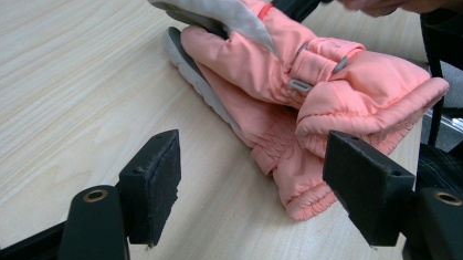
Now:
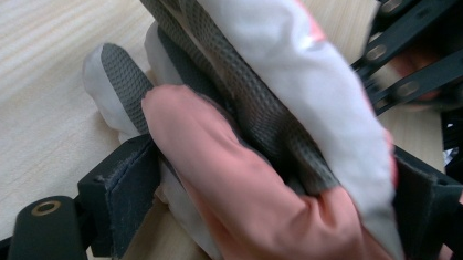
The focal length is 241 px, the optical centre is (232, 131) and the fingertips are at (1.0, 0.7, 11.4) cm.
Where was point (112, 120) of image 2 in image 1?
[174, 59]
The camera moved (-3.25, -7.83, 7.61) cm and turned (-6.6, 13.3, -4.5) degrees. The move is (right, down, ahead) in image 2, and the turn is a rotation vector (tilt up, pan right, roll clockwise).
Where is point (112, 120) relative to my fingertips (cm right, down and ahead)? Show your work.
In image 1: (174, 59)
Lens distortion: small
Corrected for the turn = (174, 59) rotated by (6.6, -13.3, 4.5) degrees = (114, 12)
Shift in y = 12 − 120 = -108 px
Pixels from centre = 12 − 131 = -119 px
Depth = (focal length × move down − pixels from centre × move ahead) ÷ shift = (241 × (-7.83) − (-119) × 7.61) ÷ (-108) = (-1887.03 − (-905.59)) ÷ (-108) = -981.44 ÷ (-108) = 9.1 cm
Right of the camera = (x − centre x) × depth ÷ focal length = (112 − 232) × 9.1 ÷ 241 = -4.5 cm
Down from the camera = (y − centre y) × depth ÷ focal length = (120 − 131) × 9.1 ÷ 241 = -0.4 cm
From the fingertips = (right, down, depth) − fingertips = (-4.5, -0.4, 9.1) − (1.0, 0.7, 11.4) = (-5.5, -1.1, -2.3) cm
Would the fingertips close on that exact spot? no
